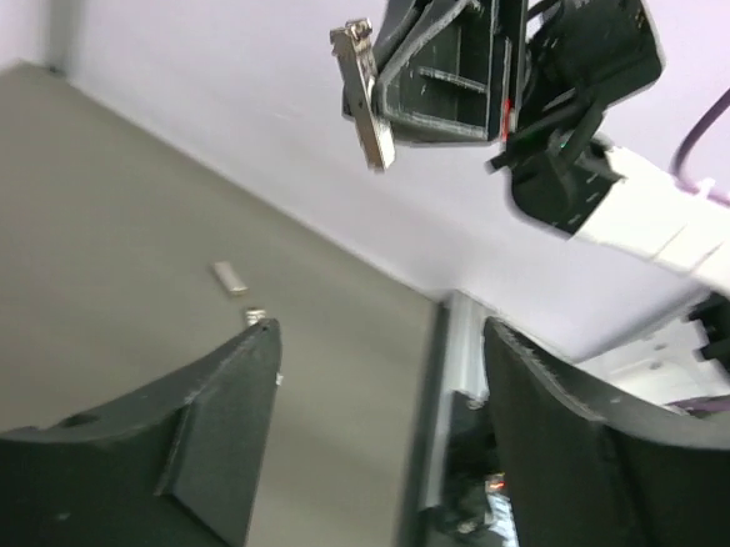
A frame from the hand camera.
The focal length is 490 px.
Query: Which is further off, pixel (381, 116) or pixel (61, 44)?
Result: pixel (61, 44)
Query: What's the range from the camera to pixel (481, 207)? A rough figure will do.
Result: 0.75 m
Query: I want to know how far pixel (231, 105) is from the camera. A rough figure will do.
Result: 0.73 m
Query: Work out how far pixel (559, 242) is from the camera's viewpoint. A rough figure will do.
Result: 0.76 m
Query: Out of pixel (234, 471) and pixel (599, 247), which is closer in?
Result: pixel (234, 471)
